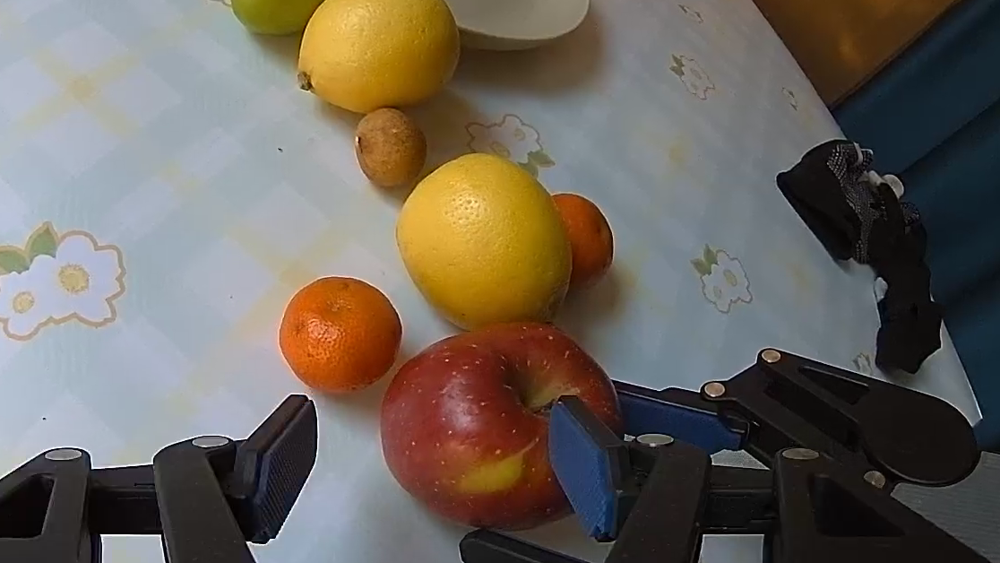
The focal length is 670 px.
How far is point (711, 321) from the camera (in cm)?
31.1
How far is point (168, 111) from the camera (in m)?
0.231
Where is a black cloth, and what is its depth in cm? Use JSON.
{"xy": [864, 220], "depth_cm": 41.6}
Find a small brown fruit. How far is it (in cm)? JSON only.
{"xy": [391, 146], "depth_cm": 24.2}
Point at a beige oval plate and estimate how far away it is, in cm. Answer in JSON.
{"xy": [514, 5], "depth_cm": 36.0}
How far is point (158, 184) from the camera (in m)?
0.216
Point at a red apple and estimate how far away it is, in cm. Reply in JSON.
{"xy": [487, 427], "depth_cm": 16.6}
